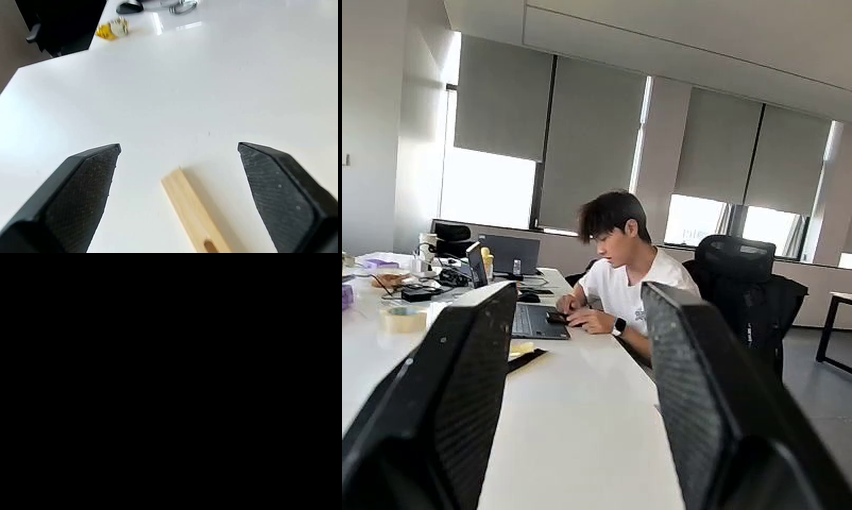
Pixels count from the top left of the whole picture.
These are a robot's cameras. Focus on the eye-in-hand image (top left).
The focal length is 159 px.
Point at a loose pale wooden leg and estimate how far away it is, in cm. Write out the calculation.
Location: (192, 211)
Opposite edges: (182, 224), (206, 209)
Size in pixels = √((206 - 182)² + (224 - 209)²) = 28 px
Actual size ≈ 3.4 cm
Distance from the camera = focal length × actual size / size in pixels = 159 × 3.4 / 28 = 19.3 cm
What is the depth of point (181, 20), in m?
0.461
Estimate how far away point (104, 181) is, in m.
0.081
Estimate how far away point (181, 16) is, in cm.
47.4
